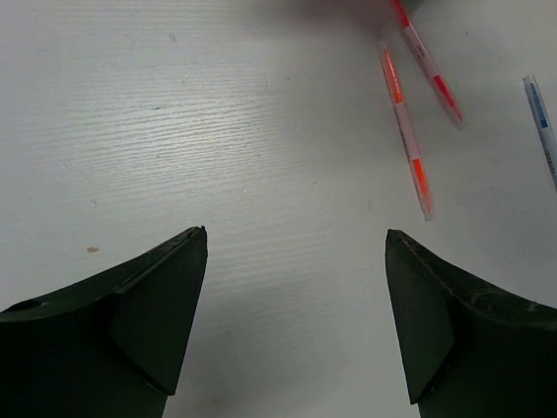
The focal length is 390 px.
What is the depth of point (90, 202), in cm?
24.6
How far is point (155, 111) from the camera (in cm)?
26.2
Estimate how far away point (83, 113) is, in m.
0.248
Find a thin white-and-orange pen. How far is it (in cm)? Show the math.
Location: (421, 184)
Opposite edges: (383, 45), (431, 219)
Apparent span = sqrt((431 - 383)^2 + (219 - 45)^2) = 180 px
Actual span: about 15.1 cm
Distance from the camera = focal length * actual span / apparent span = 390 * 15.1 / 180 = 32.7 cm
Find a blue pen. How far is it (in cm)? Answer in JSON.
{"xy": [539, 113], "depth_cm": 36.9}
